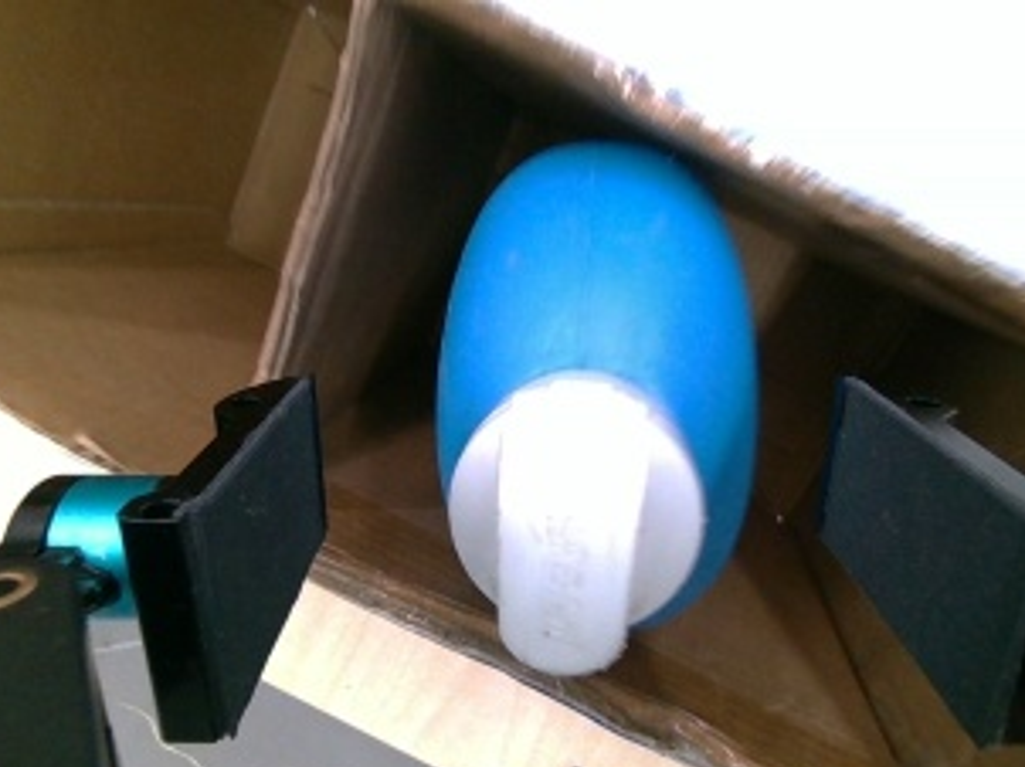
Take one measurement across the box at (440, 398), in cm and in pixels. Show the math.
Physical size ≈ 10.3 cm
Endpoints: (339, 592), (612, 69)
Apparent size = √((612 - 339)² + (592 - 69)²) = 590 px
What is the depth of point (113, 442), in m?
0.14
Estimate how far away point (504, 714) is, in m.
0.35
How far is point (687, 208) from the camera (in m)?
0.13
